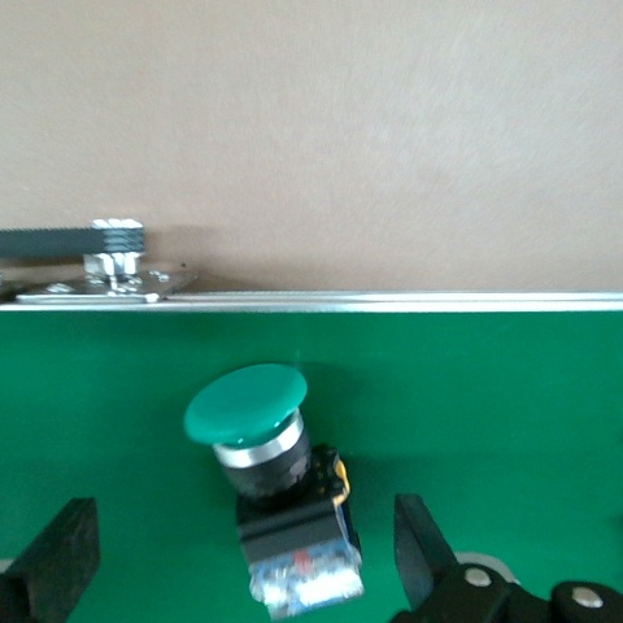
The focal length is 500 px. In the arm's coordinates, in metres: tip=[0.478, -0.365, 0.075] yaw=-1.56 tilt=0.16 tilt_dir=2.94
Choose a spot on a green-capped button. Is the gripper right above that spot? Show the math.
Green-capped button: at (270, 480)
Going straight down, the gripper lands at: (248, 507)
Gap right in the picture ≈ 0.008 m
Gap up in the picture ≈ 0.015 m
Picture right, in the arm's axes = (cos(yaw), sin(yaw)) = (cos(-1.56), sin(-1.56)) = (0.011, -1.000)
Picture up, in the arm's axes = (-sin(yaw), cos(yaw)) = (1.000, 0.011)
Move = gap right × picture right + gap up × picture up = 0.008 × (0.011, -1.000) + 0.015 × (1.000, 0.011) = (0.015, -0.008) m
Target = tip + move = (0.478, -0.365) + (0.015, -0.008) = (0.493, -0.373) m
Length of the move = √(0.015² + (-0.008)²) = 0.017 m
Lined up (within 0.02 m)? 0.017 < 0.02, so yes
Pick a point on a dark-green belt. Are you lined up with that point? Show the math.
Dark-green belt: at (17, 415)
Going straight down, the gripper lands at: (248, 507)
Gap right in the picture ≈ -0.083 m
Gap up in the picture ≈ 0.025 m
Picture right, in the arm's axes = (cos(yaw), sin(yaw)) = (cos(-1.56), sin(-1.56)) = (0.011, -1.000)
Picture up, in the arm's axes = (-sin(yaw), cos(yaw)) = (1.000, 0.011)
Move = gap right × picture right + gap up × picture up = -0.083 × (0.011, -1.000) + 0.025 × (1.000, 0.011) = (0.024, 0.083) m
Target = tip + move = (0.478, -0.365) + (0.024, 0.083) = (0.502, -0.282) m
Length of the move = √(0.024² + 0.083²) = 0.086 m
Lined up (within 0.02 m)? 0.086 ≥ 0.02, so no
